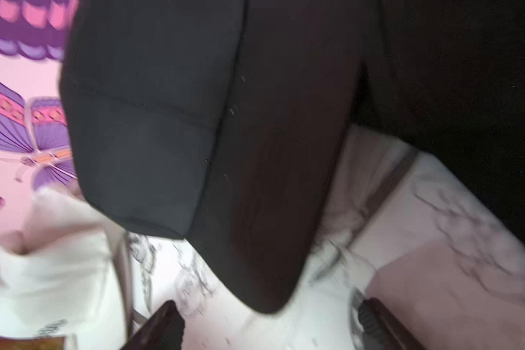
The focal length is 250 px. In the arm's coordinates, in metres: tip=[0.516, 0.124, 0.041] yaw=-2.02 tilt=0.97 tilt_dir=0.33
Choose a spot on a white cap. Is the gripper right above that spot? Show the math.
White cap: at (49, 280)
Spot straight below the gripper: (316, 298)
Offset right in the picture ≈ -0.250 m
Offset up in the picture ≈ -0.022 m (measured parallel to the ground, though from here the point appears above the landing spot)
Picture right, in the arm's axes = (cos(yaw), sin(yaw)) = (cos(-2.02), sin(-2.02)) = (-0.434, -0.901)
Picture up, in the arm's axes = (-sin(yaw), cos(yaw)) = (0.901, -0.434)
Move = offset right × picture right + offset up × picture up = -0.250 × (-0.434, -0.901) + (-0.022) × (0.901, -0.434) = (0.089, 0.235) m
Target = tip + move = (0.516, 0.124) + (0.089, 0.235) = (0.605, 0.359) m
Distance to move = √(0.089² + 0.235²) = 0.251 m
Lined up (within 0.02 m)? 0.251 ≥ 0.02, so no
